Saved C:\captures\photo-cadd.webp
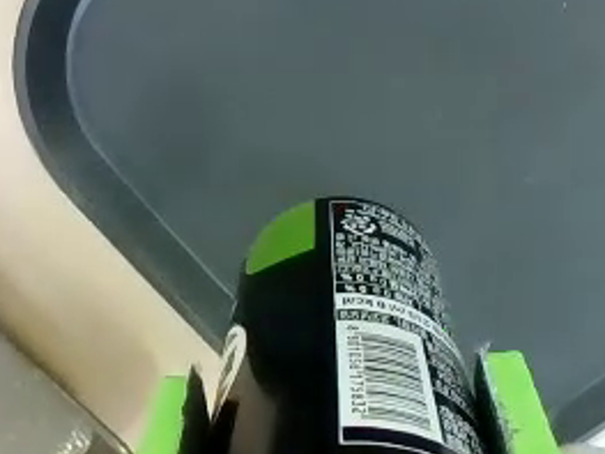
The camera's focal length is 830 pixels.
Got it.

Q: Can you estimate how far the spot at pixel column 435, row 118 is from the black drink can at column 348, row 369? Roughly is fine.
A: 159 mm
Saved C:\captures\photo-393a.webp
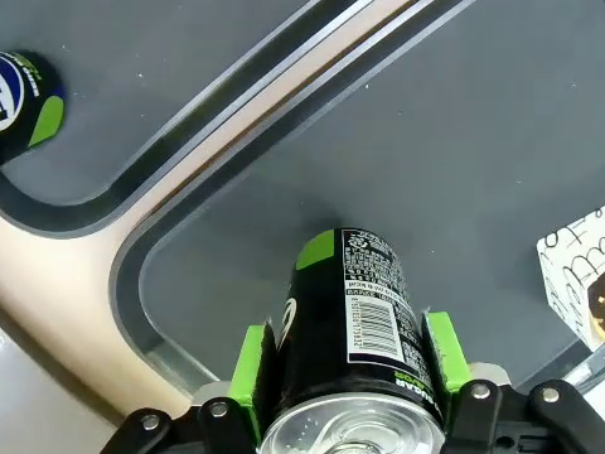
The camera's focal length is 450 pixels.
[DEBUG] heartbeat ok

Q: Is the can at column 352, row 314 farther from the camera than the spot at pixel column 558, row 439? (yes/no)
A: yes
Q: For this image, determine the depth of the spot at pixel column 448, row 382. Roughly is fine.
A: 106 mm
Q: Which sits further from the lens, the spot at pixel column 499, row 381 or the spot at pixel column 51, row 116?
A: the spot at pixel column 51, row 116
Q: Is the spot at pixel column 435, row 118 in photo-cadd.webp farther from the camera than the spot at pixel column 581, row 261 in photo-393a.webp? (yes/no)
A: yes
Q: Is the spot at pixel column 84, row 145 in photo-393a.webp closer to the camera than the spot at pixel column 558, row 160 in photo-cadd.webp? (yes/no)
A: yes
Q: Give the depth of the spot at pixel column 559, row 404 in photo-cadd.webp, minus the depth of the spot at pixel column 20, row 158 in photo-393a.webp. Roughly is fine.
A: 121 mm
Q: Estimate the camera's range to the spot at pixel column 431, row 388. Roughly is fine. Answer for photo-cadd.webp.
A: 127 mm
